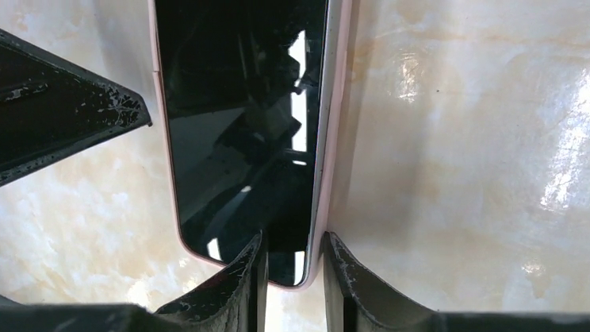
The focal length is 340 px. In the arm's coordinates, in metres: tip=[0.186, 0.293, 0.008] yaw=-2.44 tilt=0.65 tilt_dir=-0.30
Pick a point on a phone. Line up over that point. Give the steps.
Phone: pixel (249, 55)
Where the gripper would land: (297, 240)
Gap right in the image ≈ -0.017 m
Gap up in the image ≈ 0.075 m
Image right, in the arm's axes = (cos(yaw), sin(yaw)) = (cos(-2.44), sin(-2.44)) = (-0.764, -0.645)
Image up, in the arm's axes = (-sin(yaw), cos(yaw)) = (0.645, -0.764)
Move = gap right × image right + gap up × image up = -0.017 × (-0.764, -0.645) + 0.075 × (0.645, -0.764) = (0.061, -0.046) m
Target = tip + move = (0.186, 0.293) + (0.061, -0.046) = (0.247, 0.247) m
Length of the move = √(0.061² + (-0.046)²) = 0.076 m
Lined up before the move (within 0.02 m)? 0.076 ≥ 0.02, so no
